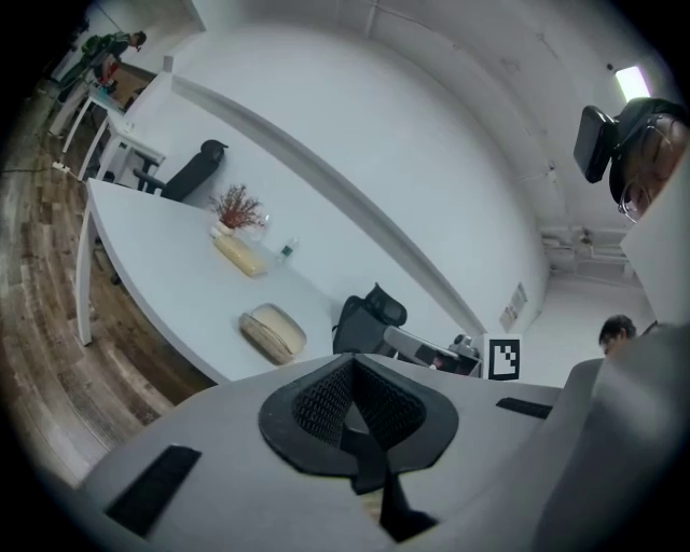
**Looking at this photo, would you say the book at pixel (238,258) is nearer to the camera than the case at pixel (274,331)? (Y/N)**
N

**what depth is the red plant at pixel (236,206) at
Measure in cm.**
around 55.9 cm

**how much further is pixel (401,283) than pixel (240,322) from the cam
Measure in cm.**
around 98.3 cm

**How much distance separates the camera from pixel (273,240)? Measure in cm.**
around 111.7 cm

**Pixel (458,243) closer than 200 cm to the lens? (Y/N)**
Y

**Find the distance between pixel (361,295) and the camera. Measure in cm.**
around 127.2 cm

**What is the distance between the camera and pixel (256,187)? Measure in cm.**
around 103.8 cm

